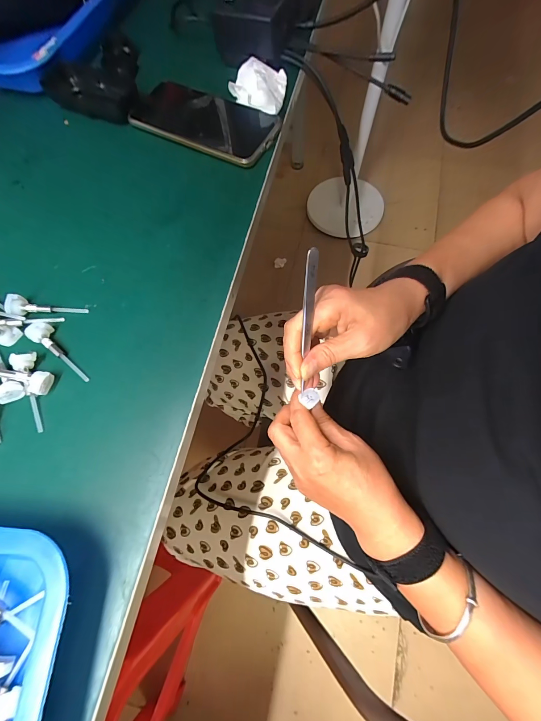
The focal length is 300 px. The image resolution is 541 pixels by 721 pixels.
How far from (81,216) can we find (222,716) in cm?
109.4

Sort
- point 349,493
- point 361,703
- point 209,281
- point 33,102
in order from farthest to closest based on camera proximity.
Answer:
point 33,102
point 361,703
point 209,281
point 349,493

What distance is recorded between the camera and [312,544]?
1.271 feet

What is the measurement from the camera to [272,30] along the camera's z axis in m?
0.324

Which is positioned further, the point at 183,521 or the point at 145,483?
the point at 183,521

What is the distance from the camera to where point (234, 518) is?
421mm

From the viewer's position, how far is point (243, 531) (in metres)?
0.412

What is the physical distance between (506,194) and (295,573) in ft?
1.641

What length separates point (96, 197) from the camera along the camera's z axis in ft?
1.039

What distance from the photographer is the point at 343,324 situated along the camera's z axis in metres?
0.253

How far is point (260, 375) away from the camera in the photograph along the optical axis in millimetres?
500

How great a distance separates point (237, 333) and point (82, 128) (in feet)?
1.068

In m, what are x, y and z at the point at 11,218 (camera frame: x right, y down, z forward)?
(-0.271, -0.149, 0.318)

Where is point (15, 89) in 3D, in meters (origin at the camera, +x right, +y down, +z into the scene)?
(-0.311, -0.330, 0.371)

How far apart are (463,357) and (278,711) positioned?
97.8 cm

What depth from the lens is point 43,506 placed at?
22.0cm

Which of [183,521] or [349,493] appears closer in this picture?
[349,493]

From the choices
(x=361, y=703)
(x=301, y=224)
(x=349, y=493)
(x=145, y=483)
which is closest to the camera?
(x=145, y=483)

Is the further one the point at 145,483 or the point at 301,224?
the point at 301,224

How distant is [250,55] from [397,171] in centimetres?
113.4

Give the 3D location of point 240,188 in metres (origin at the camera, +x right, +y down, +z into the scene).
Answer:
(-0.031, -0.180, 0.317)

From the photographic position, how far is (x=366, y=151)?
43.80 inches

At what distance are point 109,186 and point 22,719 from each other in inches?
15.89
